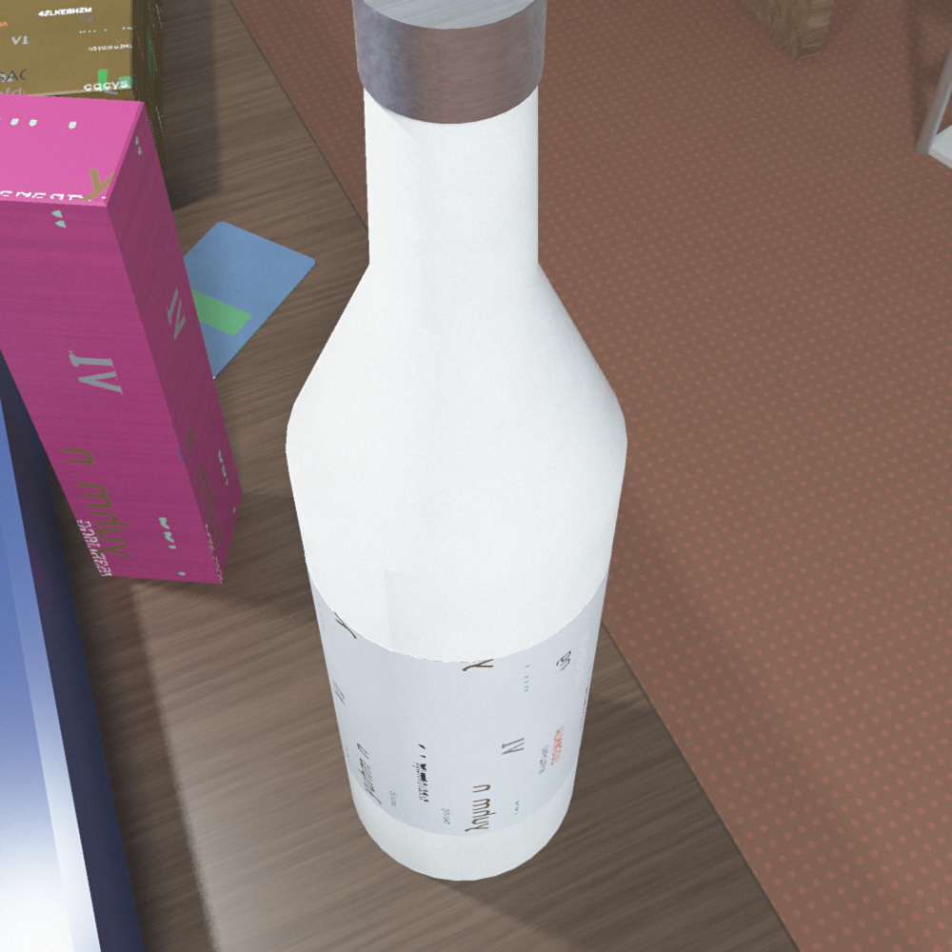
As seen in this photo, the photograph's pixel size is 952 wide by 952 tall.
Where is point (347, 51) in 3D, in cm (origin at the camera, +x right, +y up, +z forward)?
(-18.7, 61.5, 187.4)

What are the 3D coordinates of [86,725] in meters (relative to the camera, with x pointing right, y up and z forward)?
(-0.126, -0.081, 0.419)

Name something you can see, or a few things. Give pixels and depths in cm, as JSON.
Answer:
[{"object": "bottle", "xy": [456, 458], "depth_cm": 25.2}]

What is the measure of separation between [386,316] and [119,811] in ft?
0.842

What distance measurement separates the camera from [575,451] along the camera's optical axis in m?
0.264

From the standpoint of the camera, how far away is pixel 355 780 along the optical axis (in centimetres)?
39.7

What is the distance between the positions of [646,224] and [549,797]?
1.357 meters

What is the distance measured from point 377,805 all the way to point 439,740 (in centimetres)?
7.1

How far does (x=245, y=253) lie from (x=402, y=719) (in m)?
0.315

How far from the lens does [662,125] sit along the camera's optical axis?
1.779 metres

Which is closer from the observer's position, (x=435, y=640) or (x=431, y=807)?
(x=435, y=640)

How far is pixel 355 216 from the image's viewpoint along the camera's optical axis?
59.8 centimetres

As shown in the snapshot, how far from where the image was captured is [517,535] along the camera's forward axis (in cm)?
26.4

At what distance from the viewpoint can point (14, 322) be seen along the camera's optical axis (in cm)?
37.0

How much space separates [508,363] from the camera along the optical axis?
244 mm

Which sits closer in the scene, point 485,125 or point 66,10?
point 485,125

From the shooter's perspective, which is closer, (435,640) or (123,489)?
(435,640)

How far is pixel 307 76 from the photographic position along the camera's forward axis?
1840 millimetres
